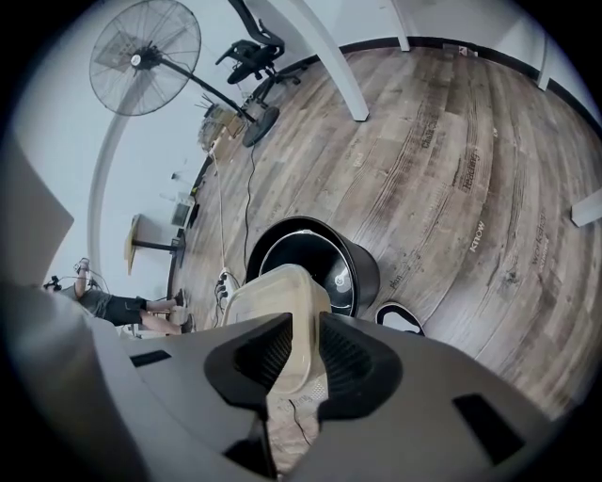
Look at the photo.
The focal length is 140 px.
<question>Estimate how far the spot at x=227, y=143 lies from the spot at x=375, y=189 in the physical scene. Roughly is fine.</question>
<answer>191 cm</answer>
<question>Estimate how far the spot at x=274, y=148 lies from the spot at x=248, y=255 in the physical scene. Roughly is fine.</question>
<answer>68 cm</answer>
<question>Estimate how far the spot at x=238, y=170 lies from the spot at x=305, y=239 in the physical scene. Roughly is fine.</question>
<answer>110 cm</answer>
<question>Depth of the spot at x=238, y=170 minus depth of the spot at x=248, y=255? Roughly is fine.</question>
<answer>30 cm</answer>
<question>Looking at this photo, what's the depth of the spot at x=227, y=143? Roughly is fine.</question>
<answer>147 cm</answer>
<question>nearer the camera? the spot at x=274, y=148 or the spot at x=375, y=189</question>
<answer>the spot at x=375, y=189</answer>
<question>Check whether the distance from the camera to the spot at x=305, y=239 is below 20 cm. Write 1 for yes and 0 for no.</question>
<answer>0</answer>
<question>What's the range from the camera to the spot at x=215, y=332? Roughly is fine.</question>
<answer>6 cm</answer>
